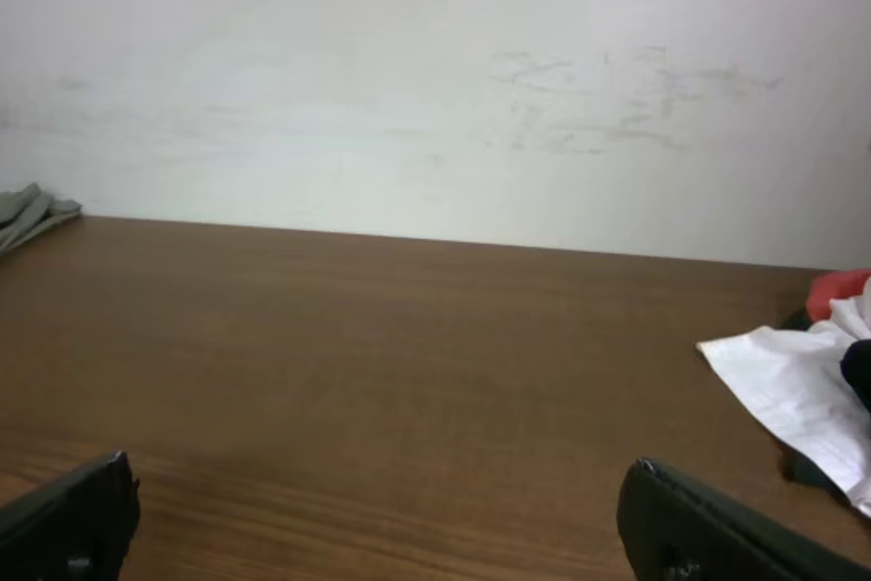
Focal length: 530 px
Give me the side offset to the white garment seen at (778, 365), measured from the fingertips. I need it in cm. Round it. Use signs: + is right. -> +30
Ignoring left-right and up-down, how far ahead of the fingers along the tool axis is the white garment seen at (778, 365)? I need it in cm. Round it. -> 26
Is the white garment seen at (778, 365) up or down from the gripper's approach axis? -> down
